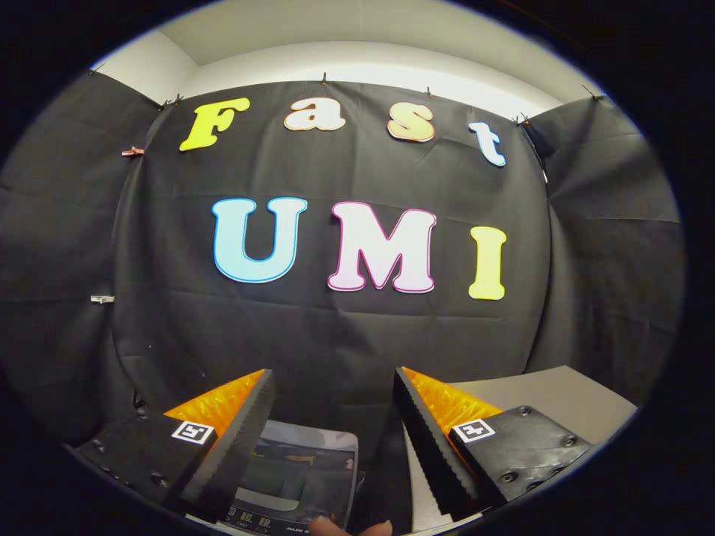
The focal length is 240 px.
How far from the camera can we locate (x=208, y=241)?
0.67 m

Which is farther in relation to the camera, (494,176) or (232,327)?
(494,176)

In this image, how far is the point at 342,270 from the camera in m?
0.71

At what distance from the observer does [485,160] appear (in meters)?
0.84

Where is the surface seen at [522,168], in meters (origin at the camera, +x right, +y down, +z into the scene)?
(0.781, -0.536, 0.855)

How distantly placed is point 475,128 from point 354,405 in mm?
1380

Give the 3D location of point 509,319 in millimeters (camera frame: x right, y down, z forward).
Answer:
(565, 208, 756)

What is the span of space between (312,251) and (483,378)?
0.78m

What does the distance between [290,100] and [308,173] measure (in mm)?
465

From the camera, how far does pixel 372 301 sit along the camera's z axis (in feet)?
2.33

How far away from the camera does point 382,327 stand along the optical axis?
70.1 centimetres

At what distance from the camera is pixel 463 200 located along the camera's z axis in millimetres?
795

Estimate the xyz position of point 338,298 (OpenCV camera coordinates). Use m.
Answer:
(-0.054, 0.100, 0.699)

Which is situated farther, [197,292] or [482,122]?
[482,122]

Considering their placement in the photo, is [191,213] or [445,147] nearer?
[191,213]

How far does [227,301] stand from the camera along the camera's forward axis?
0.65m

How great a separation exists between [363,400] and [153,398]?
0.82 meters

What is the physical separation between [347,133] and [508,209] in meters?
0.70

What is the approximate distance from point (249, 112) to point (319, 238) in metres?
0.72

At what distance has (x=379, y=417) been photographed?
65.6 cm

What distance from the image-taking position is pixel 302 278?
69.3 centimetres
